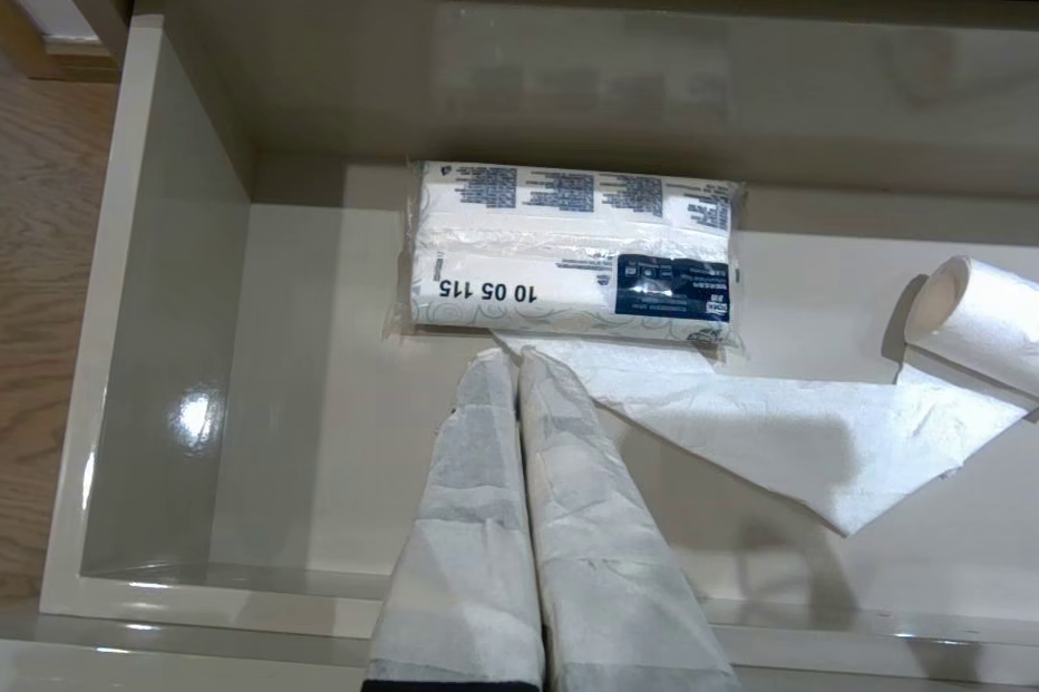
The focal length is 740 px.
**Quick question, how long is the tissue pack at pixel (574,252)? No need to be exact.**
20 centimeters.

**How far from the camera would you say the tissue pack at pixel (574,252) is? No need to be exact.**
44 centimeters.

**narrower than 6 centimeters, the tissue pack at pixel (574,252)? Write 1 for yes and 0 for no.**
0

**how far away is the open drawer at pixel (168,369) from the camera in this shot
No need to be exact.**
37 centimeters.

